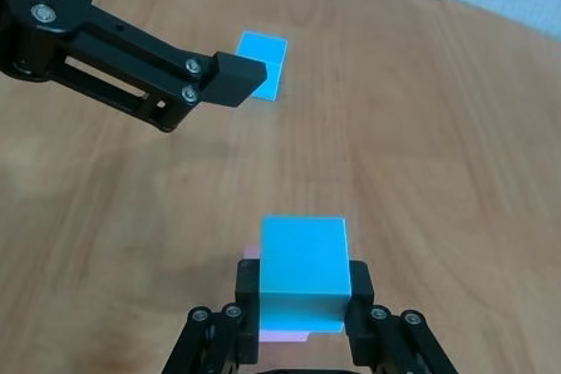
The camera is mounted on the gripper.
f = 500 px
(1) Could you tell me the width of the blue block at column 305, row 274? Report lengths in centimetres.
Solution: Something like 2.8 cm.
(2) Estimate how far from the lens the blue block at column 305, row 274 is. Report lengths in centimetres.
Solution: The camera is 15.7 cm from the blue block at column 305, row 274.
